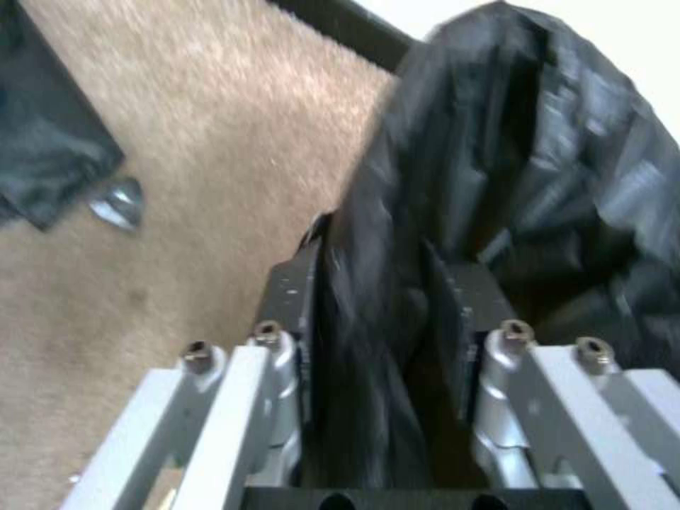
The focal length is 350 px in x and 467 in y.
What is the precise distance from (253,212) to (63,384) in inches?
7.99

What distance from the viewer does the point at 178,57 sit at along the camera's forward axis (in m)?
0.380

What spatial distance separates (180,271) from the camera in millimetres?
338

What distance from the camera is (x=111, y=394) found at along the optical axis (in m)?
0.299

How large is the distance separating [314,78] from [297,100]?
0.037m

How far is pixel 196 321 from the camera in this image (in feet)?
1.098

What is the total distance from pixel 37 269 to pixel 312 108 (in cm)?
30.7

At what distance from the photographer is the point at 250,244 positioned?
370mm

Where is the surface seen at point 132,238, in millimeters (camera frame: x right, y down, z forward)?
(-198, -14, 327)

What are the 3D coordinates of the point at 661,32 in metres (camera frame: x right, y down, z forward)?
(0.340, -0.179, 0.363)

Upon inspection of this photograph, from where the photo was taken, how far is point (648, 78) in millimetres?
408

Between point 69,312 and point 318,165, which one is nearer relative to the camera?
point 69,312

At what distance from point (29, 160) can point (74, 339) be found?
120mm

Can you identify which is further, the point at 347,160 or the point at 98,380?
the point at 347,160

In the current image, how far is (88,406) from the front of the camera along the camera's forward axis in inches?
11.52

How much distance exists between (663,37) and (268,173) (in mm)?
441

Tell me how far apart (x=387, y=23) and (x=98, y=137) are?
1.071ft

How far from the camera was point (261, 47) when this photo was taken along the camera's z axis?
42.9cm

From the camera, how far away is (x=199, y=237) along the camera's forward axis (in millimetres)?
351

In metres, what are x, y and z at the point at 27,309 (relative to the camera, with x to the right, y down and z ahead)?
(-0.264, 0.032, 0.288)
